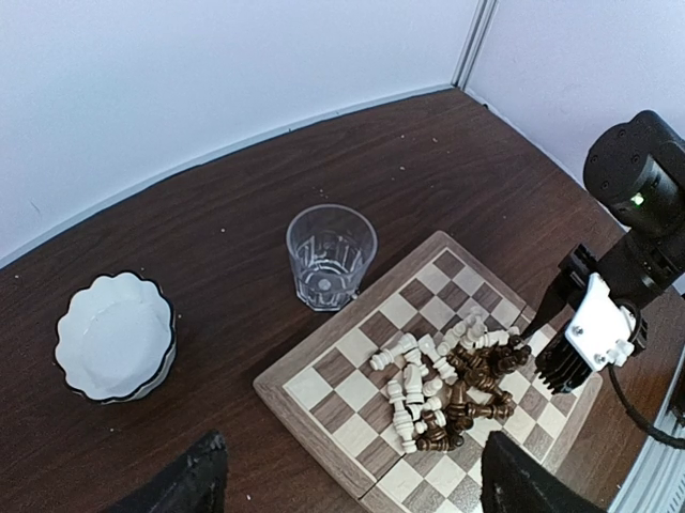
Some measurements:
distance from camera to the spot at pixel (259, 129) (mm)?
546 mm
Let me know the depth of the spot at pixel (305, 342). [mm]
340 mm
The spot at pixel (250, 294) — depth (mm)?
386 mm
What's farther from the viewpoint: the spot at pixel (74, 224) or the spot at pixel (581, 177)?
The spot at pixel (581, 177)
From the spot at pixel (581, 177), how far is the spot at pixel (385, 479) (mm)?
657 mm
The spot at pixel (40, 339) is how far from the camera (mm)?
310 mm
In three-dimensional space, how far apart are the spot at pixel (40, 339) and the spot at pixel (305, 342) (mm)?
324 mm
